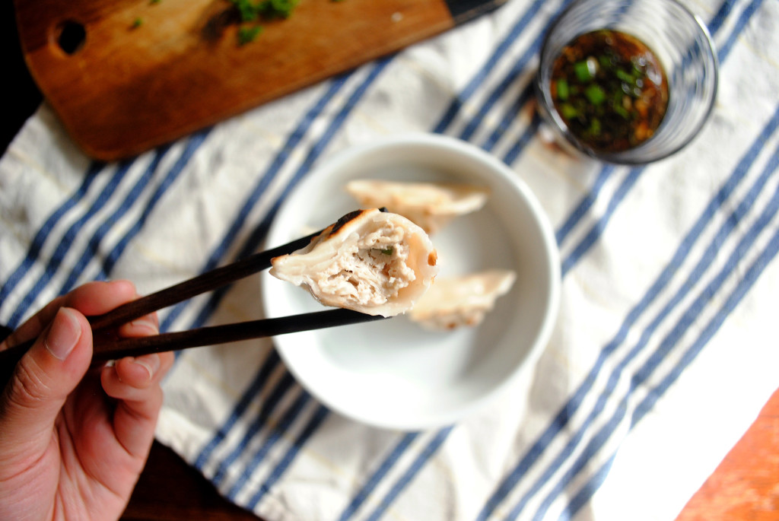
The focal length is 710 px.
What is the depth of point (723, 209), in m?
0.424
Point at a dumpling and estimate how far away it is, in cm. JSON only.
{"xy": [364, 264], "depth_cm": 27.8}
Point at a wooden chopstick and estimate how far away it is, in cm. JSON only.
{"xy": [225, 334], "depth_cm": 28.6}
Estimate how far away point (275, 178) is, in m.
0.416
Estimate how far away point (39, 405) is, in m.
0.318
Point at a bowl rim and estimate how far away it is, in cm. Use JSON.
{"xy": [546, 254], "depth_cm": 39.2}
